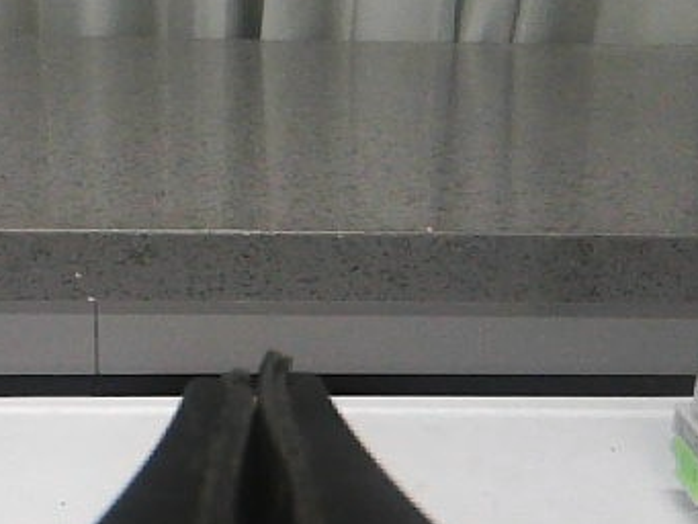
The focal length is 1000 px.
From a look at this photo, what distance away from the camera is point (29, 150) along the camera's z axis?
2.074 ft

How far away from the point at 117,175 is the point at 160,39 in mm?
524

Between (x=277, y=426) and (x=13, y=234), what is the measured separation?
42.0 cm

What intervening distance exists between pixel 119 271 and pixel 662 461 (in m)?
0.28

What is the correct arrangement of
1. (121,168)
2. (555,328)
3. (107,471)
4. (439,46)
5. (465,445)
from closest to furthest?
(107,471), (465,445), (555,328), (121,168), (439,46)

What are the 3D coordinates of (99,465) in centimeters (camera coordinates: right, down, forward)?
(-11.9, 9.7, 47.6)

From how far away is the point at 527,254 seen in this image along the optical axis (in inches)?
20.77

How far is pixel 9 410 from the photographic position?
51.8cm

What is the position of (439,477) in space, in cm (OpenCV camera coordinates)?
(4.2, 10.1, 48.7)

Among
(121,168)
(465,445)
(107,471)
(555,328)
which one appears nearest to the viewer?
(107,471)

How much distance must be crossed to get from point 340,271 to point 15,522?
19.8 centimetres

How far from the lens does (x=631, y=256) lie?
1.752 feet

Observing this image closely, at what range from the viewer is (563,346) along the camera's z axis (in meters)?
0.56

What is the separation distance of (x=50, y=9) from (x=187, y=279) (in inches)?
27.03

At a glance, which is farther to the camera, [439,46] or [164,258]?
[439,46]

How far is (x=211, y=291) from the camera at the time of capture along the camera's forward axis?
1.694 ft

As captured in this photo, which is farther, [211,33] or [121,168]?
[211,33]

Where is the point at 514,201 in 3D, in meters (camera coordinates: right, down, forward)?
(0.092, -0.034, 0.573)

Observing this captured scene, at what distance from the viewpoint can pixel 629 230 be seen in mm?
536

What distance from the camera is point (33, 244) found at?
0.49 metres

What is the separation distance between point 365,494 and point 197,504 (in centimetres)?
1.5

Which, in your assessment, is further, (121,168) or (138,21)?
(138,21)

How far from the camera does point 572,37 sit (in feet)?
3.88
